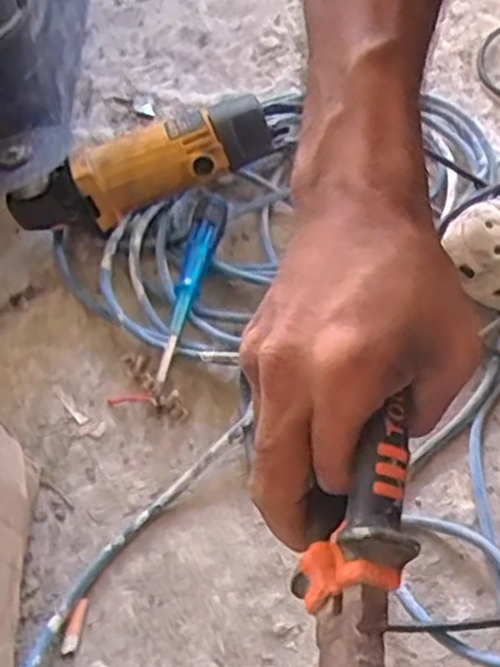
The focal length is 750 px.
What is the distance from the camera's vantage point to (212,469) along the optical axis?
0.564 metres

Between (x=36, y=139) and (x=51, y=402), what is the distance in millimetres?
226

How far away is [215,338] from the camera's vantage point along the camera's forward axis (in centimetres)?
61.6

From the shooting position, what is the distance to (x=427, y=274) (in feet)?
0.877

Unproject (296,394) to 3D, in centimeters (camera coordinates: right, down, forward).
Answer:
(1.7, 2.2, 26.4)

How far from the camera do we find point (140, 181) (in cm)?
66.5

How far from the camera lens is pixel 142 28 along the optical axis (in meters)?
0.868

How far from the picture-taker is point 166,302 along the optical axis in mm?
674

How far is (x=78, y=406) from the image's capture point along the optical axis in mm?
620

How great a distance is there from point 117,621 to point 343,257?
0.355 meters

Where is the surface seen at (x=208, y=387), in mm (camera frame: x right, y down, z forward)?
(-32, 45, 618)

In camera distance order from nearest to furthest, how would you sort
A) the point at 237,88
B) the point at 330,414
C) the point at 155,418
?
the point at 330,414
the point at 155,418
the point at 237,88

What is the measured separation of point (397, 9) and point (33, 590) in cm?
43.8

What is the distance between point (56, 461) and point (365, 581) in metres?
0.399

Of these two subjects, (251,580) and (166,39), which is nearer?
(251,580)

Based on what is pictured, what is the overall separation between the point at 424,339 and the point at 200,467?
1.078ft

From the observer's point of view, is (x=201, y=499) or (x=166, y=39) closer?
(x=201, y=499)

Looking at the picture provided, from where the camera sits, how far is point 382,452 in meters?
0.257

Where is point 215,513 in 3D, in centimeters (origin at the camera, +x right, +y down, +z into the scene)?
(-2.4, 13.4, 55.6)

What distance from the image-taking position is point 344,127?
11.47 inches

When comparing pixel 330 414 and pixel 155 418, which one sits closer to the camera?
pixel 330 414

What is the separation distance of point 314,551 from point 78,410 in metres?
0.392

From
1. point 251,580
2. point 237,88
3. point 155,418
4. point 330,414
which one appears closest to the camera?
point 330,414
